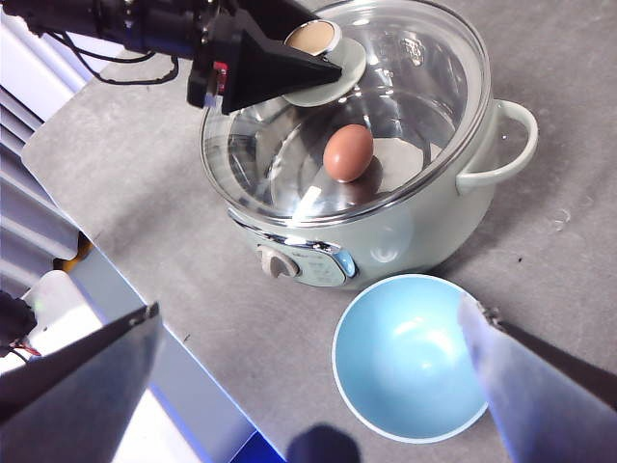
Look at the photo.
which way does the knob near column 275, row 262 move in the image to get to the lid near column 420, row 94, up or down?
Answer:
up
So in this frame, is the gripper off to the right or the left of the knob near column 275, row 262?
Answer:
right
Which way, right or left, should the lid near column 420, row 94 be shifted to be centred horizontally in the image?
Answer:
left
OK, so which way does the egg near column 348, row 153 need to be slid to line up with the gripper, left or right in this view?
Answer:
left
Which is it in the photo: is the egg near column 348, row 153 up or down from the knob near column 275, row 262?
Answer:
up
